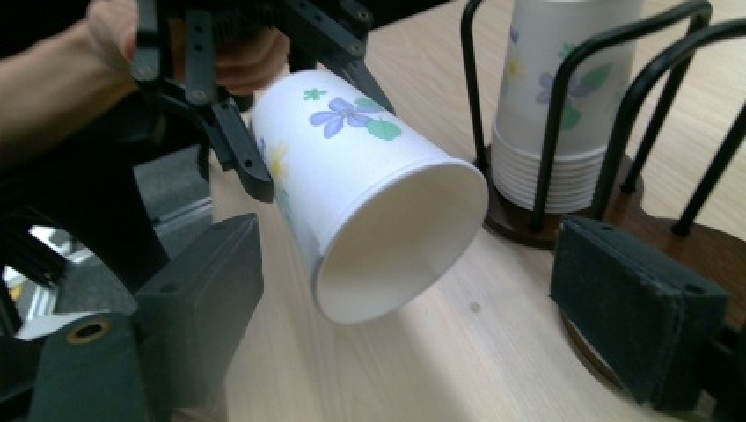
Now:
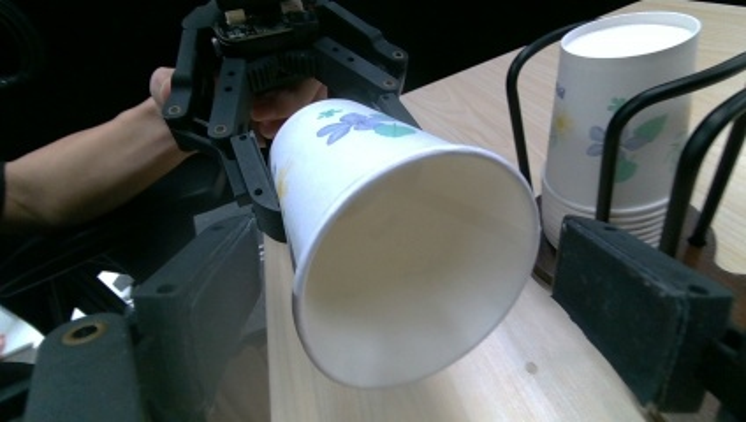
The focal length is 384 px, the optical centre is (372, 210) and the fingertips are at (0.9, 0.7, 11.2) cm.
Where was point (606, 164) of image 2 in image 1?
[553, 113]
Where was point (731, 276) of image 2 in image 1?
[653, 220]
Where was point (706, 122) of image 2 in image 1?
[645, 71]
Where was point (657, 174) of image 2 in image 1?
[598, 123]
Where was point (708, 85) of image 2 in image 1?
[651, 32]
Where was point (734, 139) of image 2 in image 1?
[668, 90]
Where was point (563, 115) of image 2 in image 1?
[516, 61]
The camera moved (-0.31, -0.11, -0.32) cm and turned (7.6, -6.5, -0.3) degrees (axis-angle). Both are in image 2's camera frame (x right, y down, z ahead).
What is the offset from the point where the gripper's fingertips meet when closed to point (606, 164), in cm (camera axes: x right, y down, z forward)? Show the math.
Same point in image 1: (553, 113)
Lens distortion: small
Without the rotation = (553, 113) rotated by (-7.6, 6.5, 0.3) degrees = (604, 163)
Shift in x = 604 − 606 = -2 px, too small to triangulate
Depth ≈ 16.7 cm
Right of the camera = (x − centre x) × depth / focal length = (606 − 372) × 16.7 / 384 = 10.2 cm
Down from the camera = (y − centre y) × depth / focal length = (164 − 210) × 16.7 / 384 = -2.0 cm
Offset = (right, down, depth) − fingertips = (10.2, -2.0, 16.7) − (0.9, 0.7, 11.2) = (9.3, -2.7, 5.5) cm
Between the fingers? no
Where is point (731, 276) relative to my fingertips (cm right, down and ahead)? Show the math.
Same point in image 1: (653, 220)
Lens distortion: small
Without the rotation = (653, 220) rotated by (-7.6, 6.5, 0.3) degrees = (731, 277)
Shift in y = 277 − 276 = 1 px, too small to triangulate
Depth ≈ 20.0 cm
Right of the camera ≈ 18.9 cm
Down from the camera ≈ 3.5 cm
Offset = (right, down, depth) − fingertips = (18.9, 3.5, 20.0) − (0.9, 0.7, 11.2) = (18.0, 2.8, 8.8) cm
Between the fingers? no
